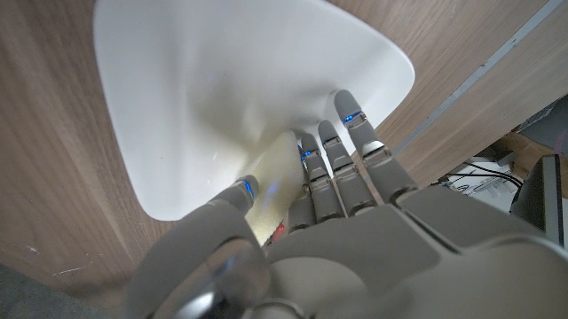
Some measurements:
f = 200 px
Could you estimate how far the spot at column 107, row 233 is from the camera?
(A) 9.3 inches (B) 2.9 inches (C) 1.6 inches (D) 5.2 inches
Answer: A
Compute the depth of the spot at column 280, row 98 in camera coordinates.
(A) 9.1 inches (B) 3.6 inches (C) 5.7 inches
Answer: C
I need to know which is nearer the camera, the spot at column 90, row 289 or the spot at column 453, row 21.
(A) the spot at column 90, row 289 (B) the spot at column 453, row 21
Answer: B
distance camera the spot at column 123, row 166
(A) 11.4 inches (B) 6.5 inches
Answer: B
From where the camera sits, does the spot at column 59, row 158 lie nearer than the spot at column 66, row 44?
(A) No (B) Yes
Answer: A
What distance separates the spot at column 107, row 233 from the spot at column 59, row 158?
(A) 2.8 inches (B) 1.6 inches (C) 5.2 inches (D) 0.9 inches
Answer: C
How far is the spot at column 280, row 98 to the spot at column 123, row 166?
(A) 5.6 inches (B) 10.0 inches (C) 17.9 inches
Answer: A
